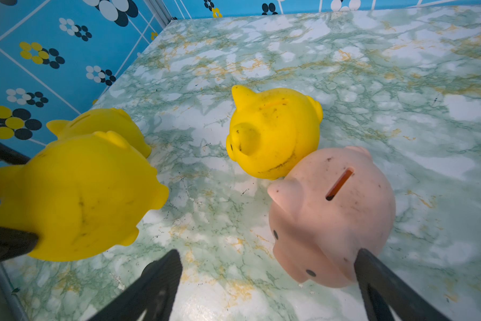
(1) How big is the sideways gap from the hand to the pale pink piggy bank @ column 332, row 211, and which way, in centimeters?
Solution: 4.8cm to the right.
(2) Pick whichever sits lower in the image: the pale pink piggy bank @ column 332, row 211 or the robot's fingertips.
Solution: The robot's fingertips are lower in the image.
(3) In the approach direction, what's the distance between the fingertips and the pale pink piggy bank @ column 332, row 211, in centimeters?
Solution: Something like 3.6cm.
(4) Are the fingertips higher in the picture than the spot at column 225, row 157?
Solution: No.
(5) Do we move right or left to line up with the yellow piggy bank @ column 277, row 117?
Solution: For the yellow piggy bank @ column 277, row 117, it's right.
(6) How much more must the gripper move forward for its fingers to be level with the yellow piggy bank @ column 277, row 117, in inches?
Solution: The yellow piggy bank @ column 277, row 117: 4.7in.
